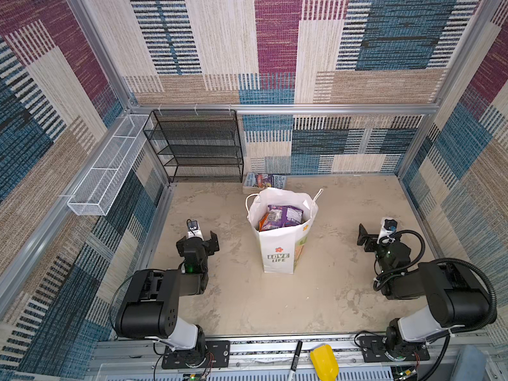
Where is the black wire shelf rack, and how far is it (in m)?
(180, 137), 1.081 m
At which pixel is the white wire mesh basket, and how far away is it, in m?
(93, 195), 0.709 m
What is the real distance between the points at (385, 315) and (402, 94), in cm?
83.2
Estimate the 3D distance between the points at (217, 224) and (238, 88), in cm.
55.5
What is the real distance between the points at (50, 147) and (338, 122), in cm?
98.0
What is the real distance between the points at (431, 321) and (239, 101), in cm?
92.1
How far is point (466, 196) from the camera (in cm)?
85.5
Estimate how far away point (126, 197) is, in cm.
93.8
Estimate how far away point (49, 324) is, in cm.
60.8
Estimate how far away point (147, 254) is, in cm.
100.6
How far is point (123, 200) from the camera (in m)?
0.92
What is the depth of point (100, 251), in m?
0.79
